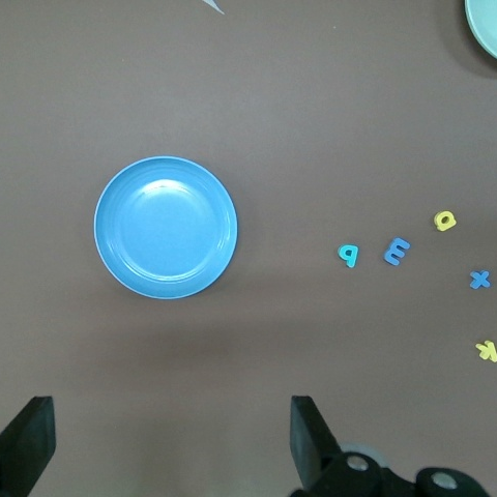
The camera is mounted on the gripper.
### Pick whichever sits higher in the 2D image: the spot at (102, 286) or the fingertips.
In the 2D image, the spot at (102, 286) appears higher than the fingertips.

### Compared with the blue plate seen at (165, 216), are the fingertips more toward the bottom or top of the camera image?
The fingertips are closer to the bottom edge than the blue plate seen at (165, 216).

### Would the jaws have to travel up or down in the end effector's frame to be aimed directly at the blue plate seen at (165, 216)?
For pointing at the blue plate seen at (165, 216), the required vertical shift in the gripper's own frame is up.

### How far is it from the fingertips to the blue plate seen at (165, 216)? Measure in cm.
From the fingertips, the distance to the blue plate seen at (165, 216) comes to 42.2 cm.

